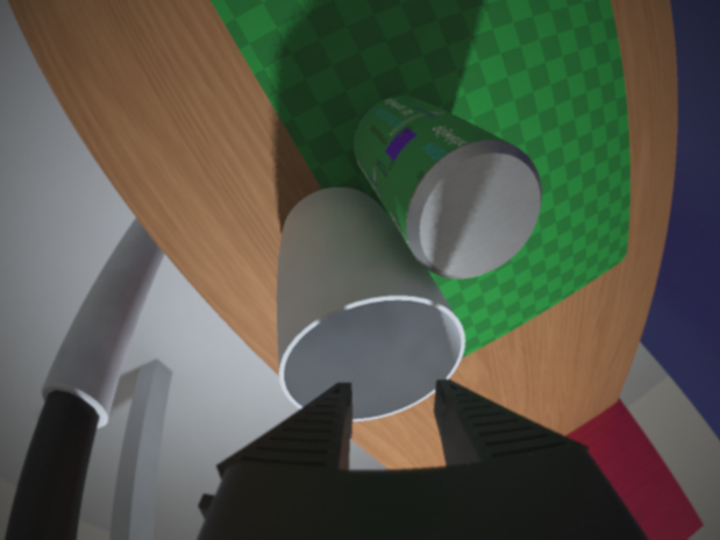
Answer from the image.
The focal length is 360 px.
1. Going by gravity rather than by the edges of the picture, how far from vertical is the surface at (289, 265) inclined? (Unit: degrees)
2°
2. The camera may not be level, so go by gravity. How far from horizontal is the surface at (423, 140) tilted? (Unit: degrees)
90°
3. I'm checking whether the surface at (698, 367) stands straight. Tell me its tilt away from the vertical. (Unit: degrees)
0°
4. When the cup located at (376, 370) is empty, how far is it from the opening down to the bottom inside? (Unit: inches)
5.0 inches
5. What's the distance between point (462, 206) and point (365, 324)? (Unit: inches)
5.5 inches
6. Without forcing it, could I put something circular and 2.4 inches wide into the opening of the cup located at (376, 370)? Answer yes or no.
Yes
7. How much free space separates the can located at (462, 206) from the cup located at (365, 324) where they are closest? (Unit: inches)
0.3 inches
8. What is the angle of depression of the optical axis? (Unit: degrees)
53°
